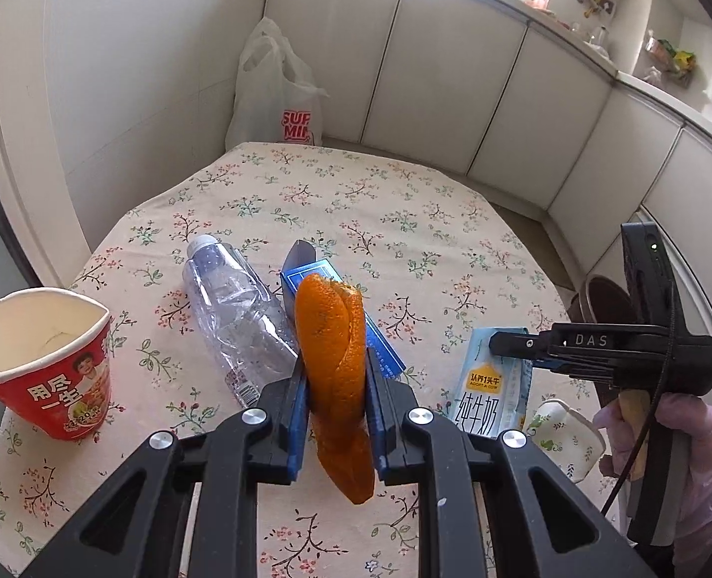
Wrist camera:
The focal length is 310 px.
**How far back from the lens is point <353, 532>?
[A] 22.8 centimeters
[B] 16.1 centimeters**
[B]

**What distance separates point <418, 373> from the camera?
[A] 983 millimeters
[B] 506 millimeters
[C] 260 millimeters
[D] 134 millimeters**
[C]

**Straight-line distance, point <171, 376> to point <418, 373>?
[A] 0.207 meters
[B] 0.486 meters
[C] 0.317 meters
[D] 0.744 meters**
[A]

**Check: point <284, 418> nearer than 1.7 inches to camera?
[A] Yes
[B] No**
[B]

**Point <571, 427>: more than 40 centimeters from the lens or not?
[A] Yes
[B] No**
[B]

